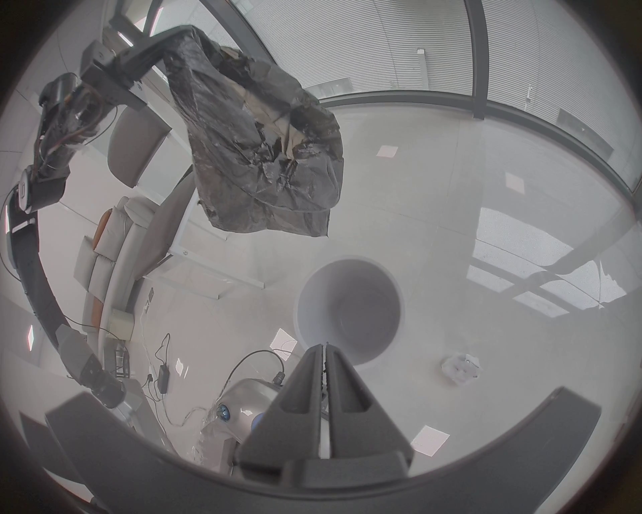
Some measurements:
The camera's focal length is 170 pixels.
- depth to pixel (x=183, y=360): 0.800 m
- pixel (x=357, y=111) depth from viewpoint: 0.923 m
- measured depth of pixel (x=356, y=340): 0.494 m
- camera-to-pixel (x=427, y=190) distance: 0.556 m
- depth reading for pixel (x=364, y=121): 0.852 m
